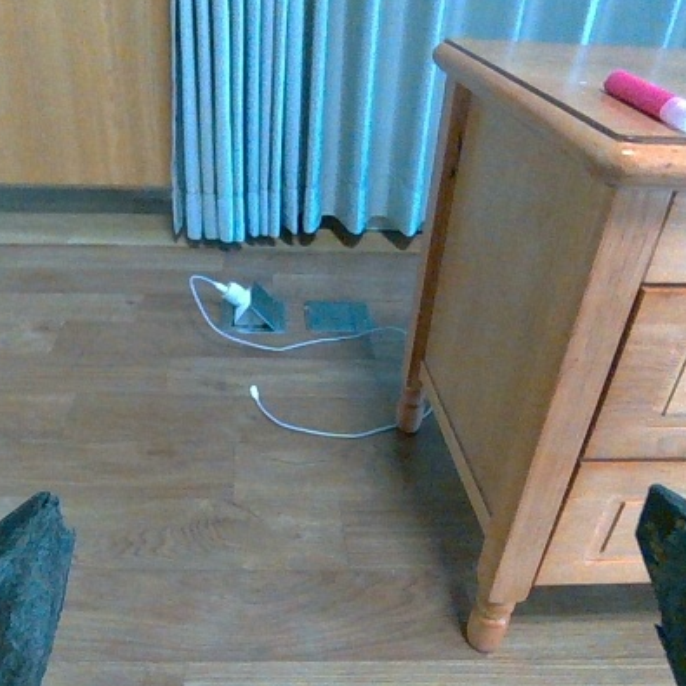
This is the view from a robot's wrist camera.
Under 0.2 meters from my fingertips to the pink marker at (x=678, y=112)?
A: No B: Yes
A

